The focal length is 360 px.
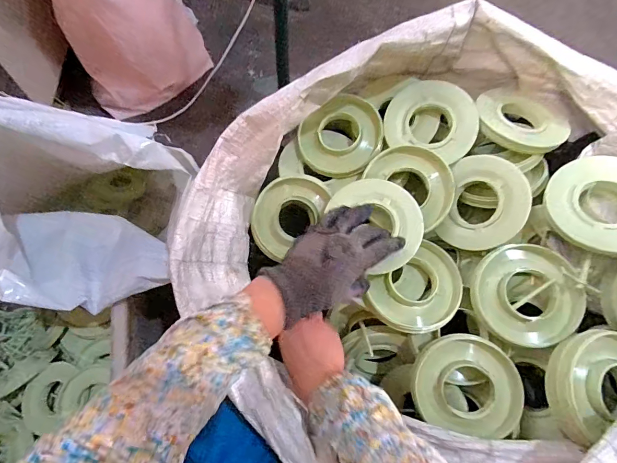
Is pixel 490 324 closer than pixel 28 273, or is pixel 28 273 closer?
pixel 490 324

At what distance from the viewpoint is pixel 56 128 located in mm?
490

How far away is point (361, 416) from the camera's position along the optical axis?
370 mm

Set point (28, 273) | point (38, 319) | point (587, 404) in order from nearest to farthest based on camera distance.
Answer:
point (587, 404) → point (28, 273) → point (38, 319)

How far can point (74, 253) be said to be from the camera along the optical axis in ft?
2.141

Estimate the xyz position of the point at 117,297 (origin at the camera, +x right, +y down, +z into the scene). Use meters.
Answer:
(-0.327, 0.112, 0.610)

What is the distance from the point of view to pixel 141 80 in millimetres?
1098

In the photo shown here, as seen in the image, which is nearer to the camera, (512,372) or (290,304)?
(290,304)

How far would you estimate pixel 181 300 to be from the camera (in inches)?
18.10

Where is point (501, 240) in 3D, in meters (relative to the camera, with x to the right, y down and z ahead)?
(0.264, 0.012, 0.509)

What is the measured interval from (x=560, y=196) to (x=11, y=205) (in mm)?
1138

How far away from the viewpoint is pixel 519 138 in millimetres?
527

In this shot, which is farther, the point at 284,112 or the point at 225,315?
the point at 284,112

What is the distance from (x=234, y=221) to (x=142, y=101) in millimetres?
812

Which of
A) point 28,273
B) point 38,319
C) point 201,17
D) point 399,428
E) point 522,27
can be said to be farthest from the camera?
point 201,17

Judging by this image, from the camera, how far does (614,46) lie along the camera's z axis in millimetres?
1463

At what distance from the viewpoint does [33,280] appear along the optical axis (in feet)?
1.999

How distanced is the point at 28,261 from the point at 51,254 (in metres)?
0.038

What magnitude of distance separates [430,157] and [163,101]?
0.945 metres

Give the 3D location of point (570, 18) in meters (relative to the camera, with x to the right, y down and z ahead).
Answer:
(1.007, -0.822, 1.442)

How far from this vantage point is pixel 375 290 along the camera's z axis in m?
0.509

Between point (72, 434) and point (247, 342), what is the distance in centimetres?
14.0

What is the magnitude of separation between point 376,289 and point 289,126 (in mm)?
277
